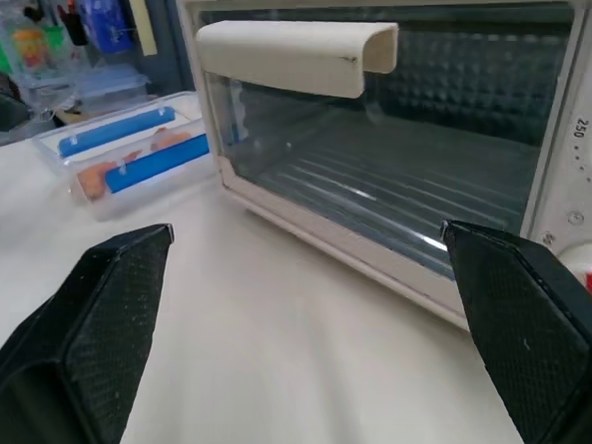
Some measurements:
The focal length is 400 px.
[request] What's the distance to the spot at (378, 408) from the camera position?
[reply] Approximately 7.8 in.
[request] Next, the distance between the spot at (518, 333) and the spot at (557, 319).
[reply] Approximately 0.4 in.
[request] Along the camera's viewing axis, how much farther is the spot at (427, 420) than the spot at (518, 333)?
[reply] Approximately 4.7 in.
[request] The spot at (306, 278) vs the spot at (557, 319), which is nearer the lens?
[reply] The spot at (557, 319).
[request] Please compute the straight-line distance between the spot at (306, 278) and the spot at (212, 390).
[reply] Approximately 4.0 in.
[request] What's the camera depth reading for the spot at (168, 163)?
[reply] Approximately 15.6 in.
